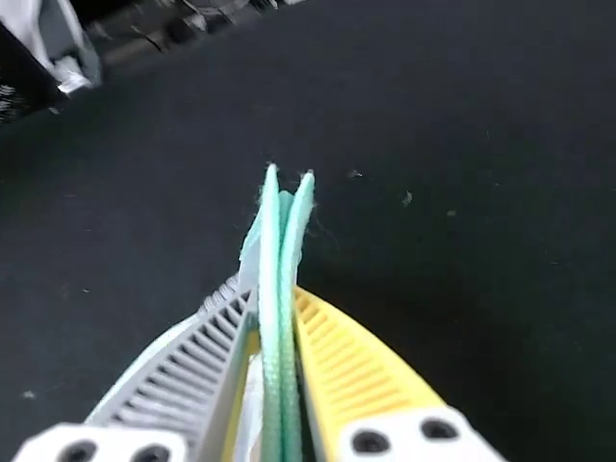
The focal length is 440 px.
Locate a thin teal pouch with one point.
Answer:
[285,217]

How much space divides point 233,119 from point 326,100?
6.4cm

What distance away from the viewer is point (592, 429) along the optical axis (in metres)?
0.21

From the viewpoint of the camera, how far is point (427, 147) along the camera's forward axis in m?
0.28

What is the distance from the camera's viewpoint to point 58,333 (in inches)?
10.20

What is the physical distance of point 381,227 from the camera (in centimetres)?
26.0

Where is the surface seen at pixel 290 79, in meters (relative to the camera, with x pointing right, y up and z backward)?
(-0.005, 0.101, -0.304)

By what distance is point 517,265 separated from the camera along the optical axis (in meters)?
0.24

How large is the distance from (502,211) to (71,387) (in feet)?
0.87

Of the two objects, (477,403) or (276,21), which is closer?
(477,403)

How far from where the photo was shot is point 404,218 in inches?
10.26

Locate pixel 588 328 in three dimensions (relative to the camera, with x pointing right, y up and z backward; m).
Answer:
(0.151, -0.054, -0.228)

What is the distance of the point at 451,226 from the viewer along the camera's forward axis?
0.841ft

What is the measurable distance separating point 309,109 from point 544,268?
171mm

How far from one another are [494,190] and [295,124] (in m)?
0.13

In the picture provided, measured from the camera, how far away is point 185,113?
0.30 meters
